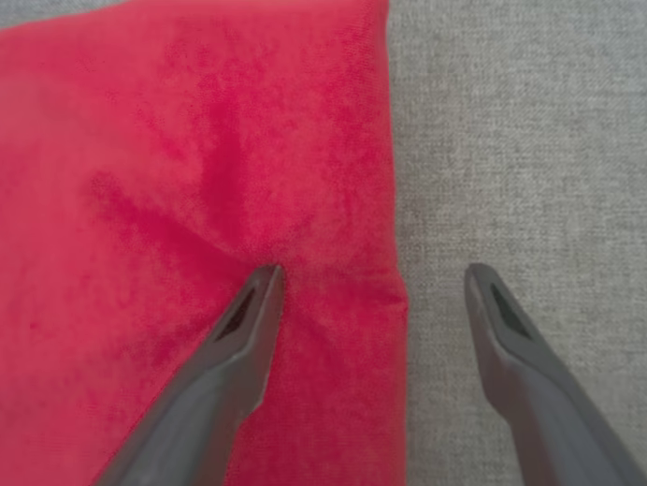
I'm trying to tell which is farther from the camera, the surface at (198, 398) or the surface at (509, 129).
the surface at (509, 129)
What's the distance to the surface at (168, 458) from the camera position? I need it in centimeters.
6.8 cm
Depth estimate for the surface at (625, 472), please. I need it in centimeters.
5.4 cm
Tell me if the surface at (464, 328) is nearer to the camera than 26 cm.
yes
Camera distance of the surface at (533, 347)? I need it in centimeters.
7.6 cm
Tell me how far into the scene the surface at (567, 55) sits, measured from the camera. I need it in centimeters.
10.7 cm
